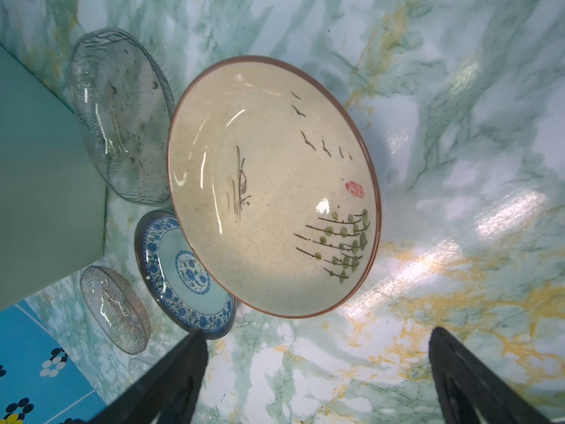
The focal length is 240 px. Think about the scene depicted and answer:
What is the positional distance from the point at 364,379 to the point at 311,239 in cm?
17.2

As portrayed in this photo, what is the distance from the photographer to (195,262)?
30.5 centimetres

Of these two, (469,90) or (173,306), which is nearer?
(469,90)

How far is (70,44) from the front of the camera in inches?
12.46

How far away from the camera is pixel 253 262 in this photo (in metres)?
0.224

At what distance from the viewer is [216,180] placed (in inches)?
8.57

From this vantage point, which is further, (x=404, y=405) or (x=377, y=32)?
(x=404, y=405)

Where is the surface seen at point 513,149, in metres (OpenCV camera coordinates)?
(0.150, -0.038, 0.133)

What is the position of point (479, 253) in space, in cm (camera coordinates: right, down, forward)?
(14.7, 3.0, 15.9)

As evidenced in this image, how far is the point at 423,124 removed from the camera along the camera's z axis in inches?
6.27

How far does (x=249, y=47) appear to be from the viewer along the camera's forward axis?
206mm

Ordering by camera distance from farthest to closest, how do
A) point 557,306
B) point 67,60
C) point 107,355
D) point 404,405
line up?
point 107,355, point 67,60, point 404,405, point 557,306

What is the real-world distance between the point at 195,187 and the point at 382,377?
0.256 m

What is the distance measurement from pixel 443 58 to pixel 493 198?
96 mm

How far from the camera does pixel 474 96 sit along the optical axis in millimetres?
139

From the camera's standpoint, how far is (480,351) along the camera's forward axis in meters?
0.175

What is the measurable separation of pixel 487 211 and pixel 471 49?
0.102 meters

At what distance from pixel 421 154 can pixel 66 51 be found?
1.356 feet

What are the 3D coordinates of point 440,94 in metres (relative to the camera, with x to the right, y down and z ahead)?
(0.110, -0.077, 0.149)

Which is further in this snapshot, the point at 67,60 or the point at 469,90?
the point at 67,60

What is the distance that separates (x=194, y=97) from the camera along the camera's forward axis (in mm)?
183

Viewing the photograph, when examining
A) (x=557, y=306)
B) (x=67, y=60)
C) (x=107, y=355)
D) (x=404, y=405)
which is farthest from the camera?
(x=107, y=355)

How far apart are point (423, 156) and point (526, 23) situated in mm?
88
